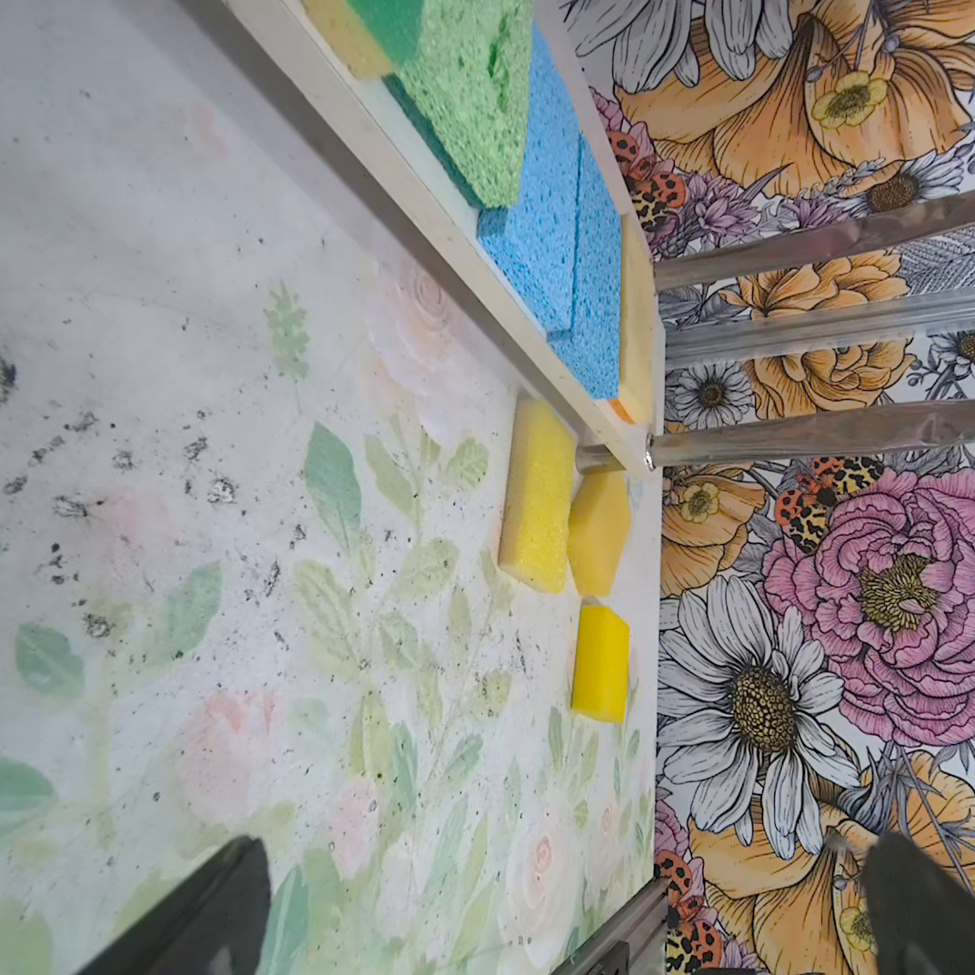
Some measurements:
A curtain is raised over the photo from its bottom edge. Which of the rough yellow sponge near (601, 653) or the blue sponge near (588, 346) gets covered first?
the rough yellow sponge

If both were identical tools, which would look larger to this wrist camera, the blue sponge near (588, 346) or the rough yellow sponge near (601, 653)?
the blue sponge

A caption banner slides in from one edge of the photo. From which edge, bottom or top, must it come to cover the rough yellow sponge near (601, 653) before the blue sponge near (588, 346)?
bottom

